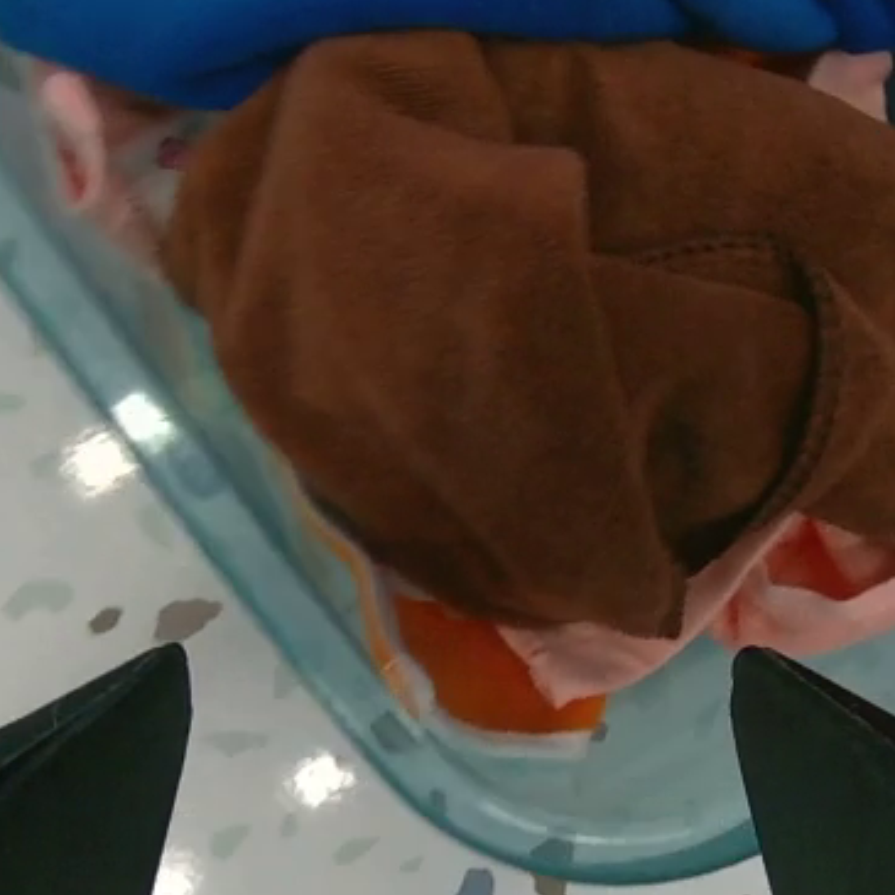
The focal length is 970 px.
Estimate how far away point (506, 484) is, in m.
0.189
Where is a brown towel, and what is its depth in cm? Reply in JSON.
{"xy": [572, 310], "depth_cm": 16.0}
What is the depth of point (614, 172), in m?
0.196
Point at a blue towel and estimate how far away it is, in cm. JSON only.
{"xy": [190, 28], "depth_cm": 18.9}
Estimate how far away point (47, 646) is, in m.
0.277
